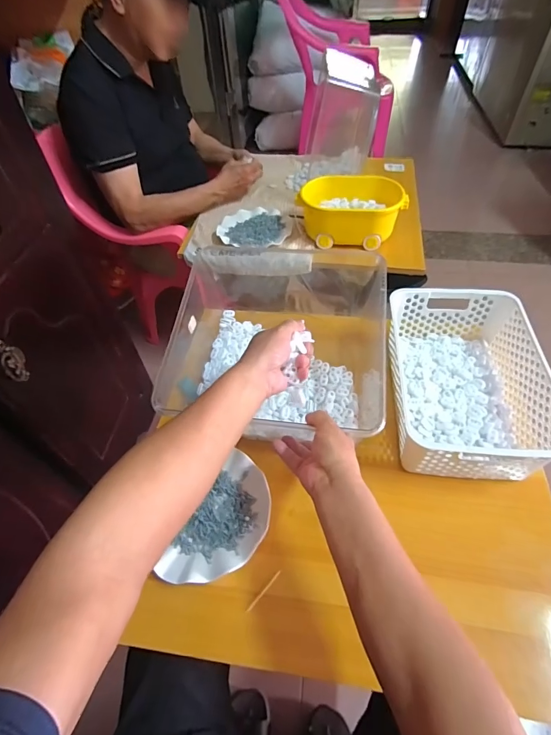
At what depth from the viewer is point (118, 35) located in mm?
913

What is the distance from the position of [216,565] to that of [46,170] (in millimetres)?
733

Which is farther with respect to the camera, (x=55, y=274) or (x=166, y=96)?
(x=166, y=96)

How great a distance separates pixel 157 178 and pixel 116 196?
18.8 centimetres

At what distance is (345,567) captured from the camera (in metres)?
0.344

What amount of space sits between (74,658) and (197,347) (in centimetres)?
53.2

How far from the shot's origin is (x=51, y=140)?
41.08 inches

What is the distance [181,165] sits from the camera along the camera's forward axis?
1.180 metres

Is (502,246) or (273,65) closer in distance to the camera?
(502,246)

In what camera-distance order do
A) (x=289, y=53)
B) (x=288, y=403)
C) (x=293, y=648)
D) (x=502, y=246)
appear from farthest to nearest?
(x=289, y=53)
(x=502, y=246)
(x=288, y=403)
(x=293, y=648)

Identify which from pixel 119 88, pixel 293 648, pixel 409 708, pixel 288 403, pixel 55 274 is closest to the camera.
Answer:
pixel 409 708

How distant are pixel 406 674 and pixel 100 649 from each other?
0.221m

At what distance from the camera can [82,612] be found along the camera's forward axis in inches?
9.29

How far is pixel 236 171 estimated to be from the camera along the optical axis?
100.6 cm

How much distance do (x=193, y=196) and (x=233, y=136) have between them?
1618 mm

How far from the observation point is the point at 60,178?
1022mm

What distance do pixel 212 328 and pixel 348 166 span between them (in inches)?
28.85

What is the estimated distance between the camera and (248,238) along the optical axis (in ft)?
3.101

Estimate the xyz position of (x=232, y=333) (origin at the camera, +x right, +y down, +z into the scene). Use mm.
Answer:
(-77, -59, 685)

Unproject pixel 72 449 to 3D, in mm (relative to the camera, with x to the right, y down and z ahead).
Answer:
(-441, 180, 829)

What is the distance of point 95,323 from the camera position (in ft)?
2.867

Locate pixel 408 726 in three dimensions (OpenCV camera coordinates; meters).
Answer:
(0.097, 0.261, 0.269)

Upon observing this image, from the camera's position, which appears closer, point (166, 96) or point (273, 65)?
point (166, 96)
